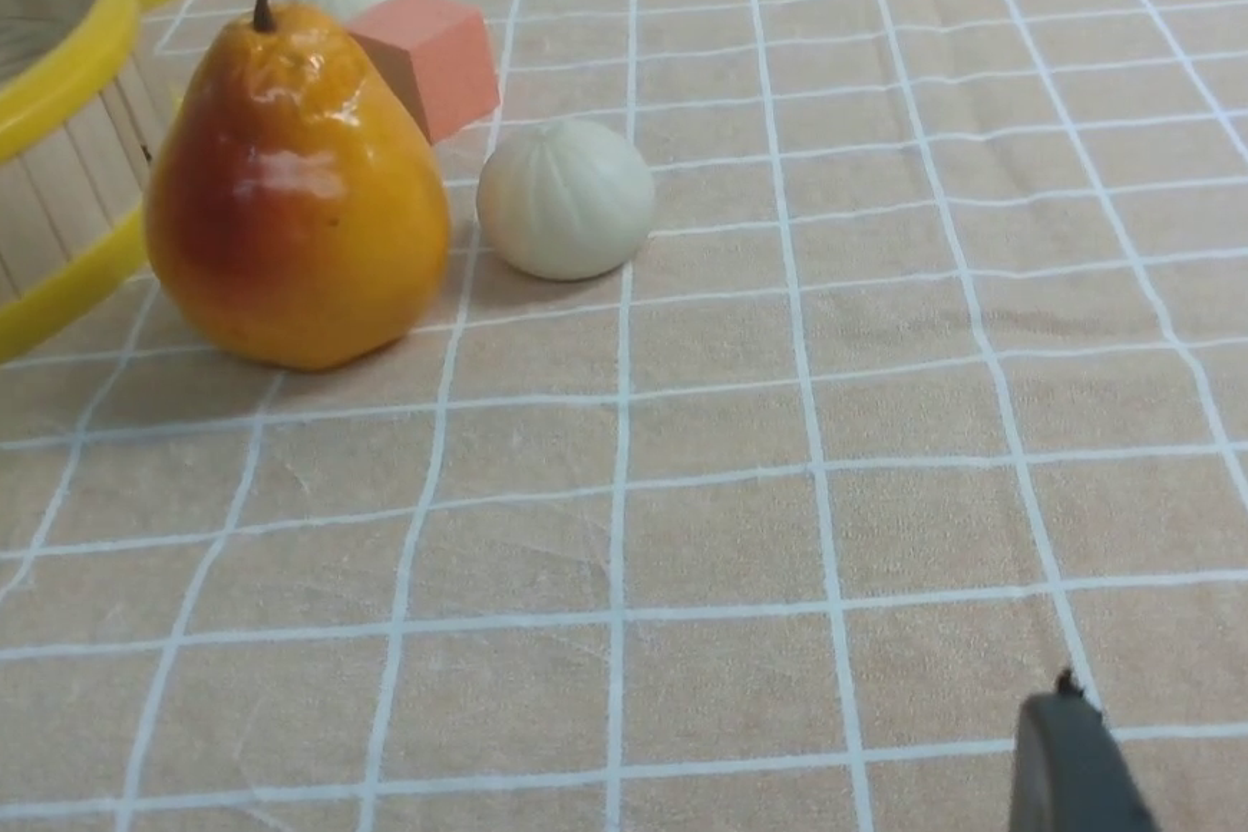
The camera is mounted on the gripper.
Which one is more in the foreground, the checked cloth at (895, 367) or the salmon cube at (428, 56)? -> checked cloth
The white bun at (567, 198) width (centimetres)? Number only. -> 5.1
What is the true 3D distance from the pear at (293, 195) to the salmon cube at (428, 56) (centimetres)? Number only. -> 13.1
